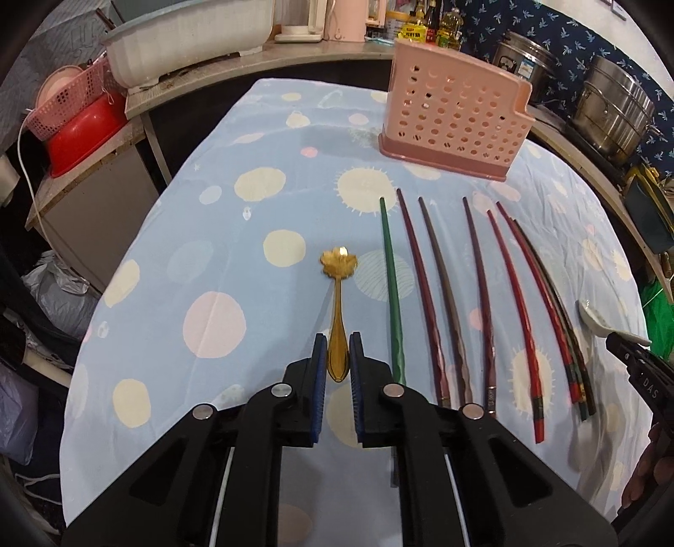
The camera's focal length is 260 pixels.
Question: Calculate the distance from the gold spoon at (338,295) to the pink perforated utensil holder at (453,126). Give it in cm. Number only.
Answer: 23.5

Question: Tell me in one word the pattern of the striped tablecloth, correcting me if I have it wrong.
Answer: Dotted

Question: closer one? the pink perforated utensil holder at (453,126) / the gold spoon at (338,295)
Answer: gold spoon

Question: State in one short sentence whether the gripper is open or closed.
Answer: The gripper is partly open, with a gap between its jaws.

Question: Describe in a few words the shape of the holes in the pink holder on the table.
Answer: Small and round

